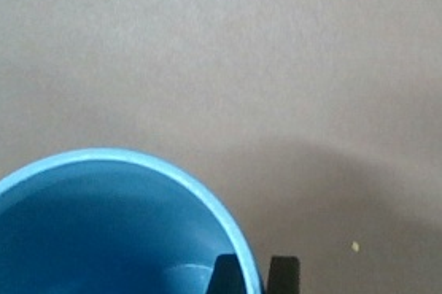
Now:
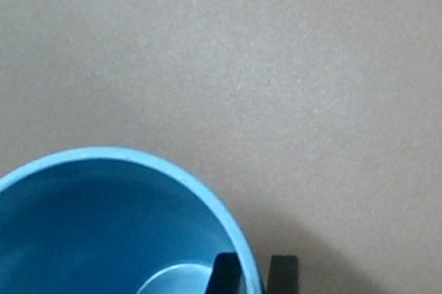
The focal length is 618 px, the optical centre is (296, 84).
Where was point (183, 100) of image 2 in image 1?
[3, 111]
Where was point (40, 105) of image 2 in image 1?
out of view
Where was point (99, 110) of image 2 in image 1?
out of view
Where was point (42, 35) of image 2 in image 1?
out of view
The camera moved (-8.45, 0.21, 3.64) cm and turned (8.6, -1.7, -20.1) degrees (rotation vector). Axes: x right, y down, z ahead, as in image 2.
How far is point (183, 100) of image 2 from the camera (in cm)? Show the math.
Same point in image 1: (3, 111)
Lens distortion: small
With the camera's turn undone = (3, 111) rotated by (-8.6, 1.7, 20.1) degrees = (16, 103)
Shift in x = 16 − 183 = -167 px
Pixels from centre = 16 − 296 = -280 px
Depth = (focal length × move right − pixels from centre × move ahead) ÷ shift = (618 × (-8.45) − (-280) × 3.64) ÷ (-167) = (-5222.1 − (-1019.2)) ÷ (-167) = -4202.9 ÷ (-167) = 25.2 cm
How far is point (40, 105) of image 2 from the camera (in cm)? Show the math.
Same point in image 1: out of view, so can't triangulate
Estimated depth ≈ 25.7 cm
